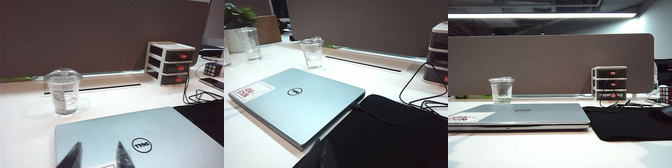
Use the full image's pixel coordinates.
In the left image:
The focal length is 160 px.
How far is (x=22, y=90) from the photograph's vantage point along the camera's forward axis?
55.8 cm

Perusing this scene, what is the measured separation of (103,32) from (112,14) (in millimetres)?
75

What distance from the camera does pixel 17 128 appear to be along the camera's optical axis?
0.372 meters

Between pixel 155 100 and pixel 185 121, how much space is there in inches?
5.90

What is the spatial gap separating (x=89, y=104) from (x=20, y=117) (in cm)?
18.5

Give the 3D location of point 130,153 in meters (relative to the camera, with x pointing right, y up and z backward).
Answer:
(0.028, -0.128, -0.296)

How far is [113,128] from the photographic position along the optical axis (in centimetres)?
36.0

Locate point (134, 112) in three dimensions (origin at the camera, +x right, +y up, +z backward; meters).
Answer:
(0.054, -0.075, -0.427)

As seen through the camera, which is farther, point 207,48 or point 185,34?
point 207,48

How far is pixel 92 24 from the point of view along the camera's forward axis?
0.615 m

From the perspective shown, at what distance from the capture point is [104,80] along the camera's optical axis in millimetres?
683

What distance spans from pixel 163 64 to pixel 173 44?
0.436 feet

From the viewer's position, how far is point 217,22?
1119mm

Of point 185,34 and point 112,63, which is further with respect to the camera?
point 185,34

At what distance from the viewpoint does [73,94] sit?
405 millimetres

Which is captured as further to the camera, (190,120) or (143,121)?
(190,120)

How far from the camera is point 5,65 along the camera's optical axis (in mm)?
575
